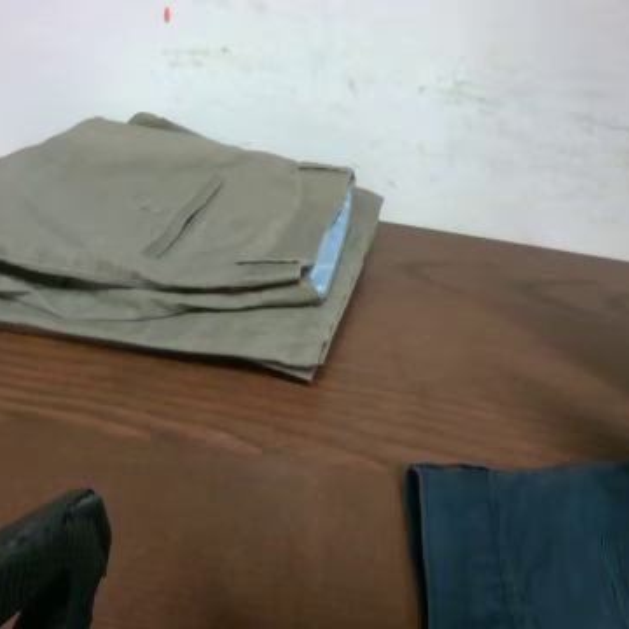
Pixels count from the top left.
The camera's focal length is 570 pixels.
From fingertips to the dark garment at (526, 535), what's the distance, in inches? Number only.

8.8

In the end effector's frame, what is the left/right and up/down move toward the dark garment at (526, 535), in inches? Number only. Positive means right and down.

3.0, 6.2

